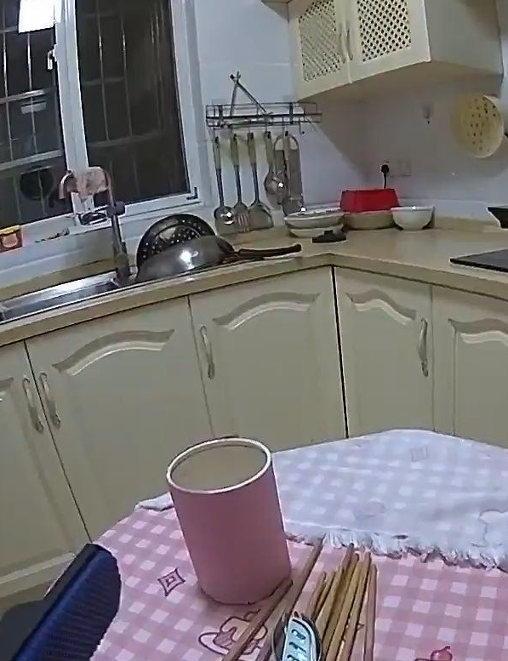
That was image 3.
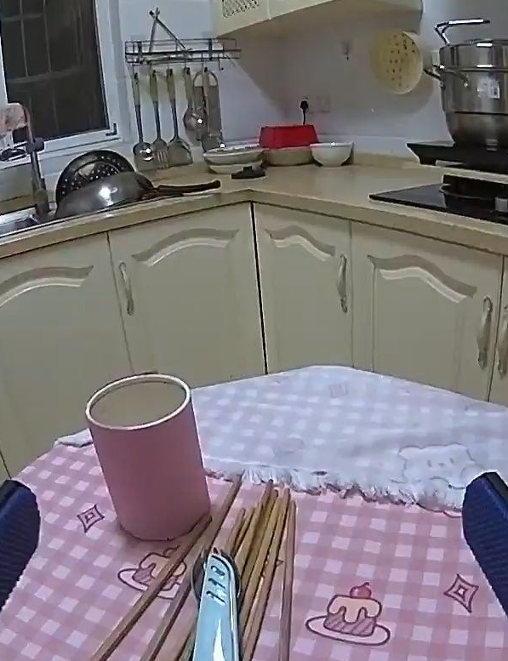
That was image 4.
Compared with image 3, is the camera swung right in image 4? yes
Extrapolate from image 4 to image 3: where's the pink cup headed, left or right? right
